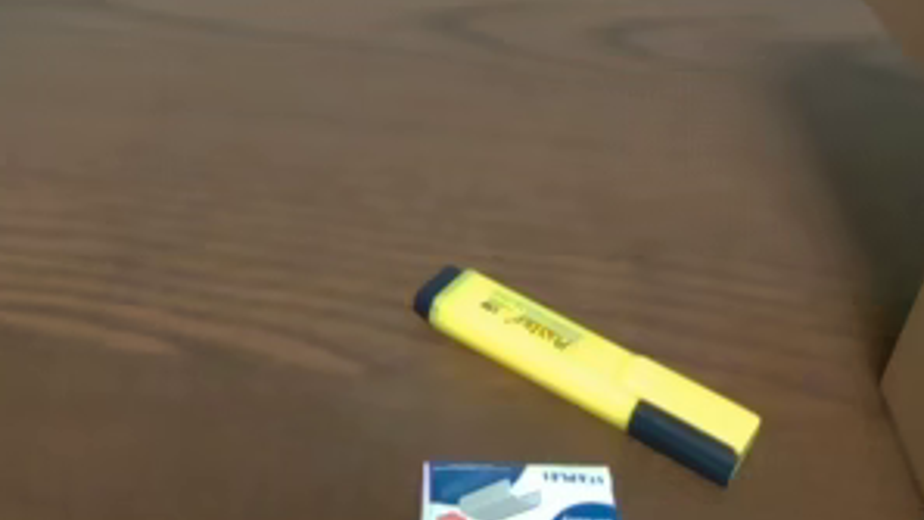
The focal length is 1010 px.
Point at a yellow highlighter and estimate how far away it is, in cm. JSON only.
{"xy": [642, 400], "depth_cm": 30.6}
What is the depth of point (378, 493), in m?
0.29
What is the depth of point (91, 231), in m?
0.38
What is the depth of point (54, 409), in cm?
31.4
